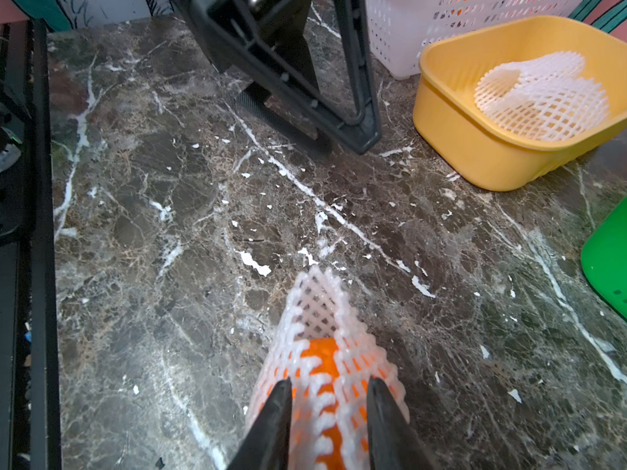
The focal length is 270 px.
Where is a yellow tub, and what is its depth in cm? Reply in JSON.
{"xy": [498, 159], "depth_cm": 22.7}
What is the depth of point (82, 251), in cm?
21.7
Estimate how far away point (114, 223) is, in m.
0.231
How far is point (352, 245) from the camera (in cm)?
22.9
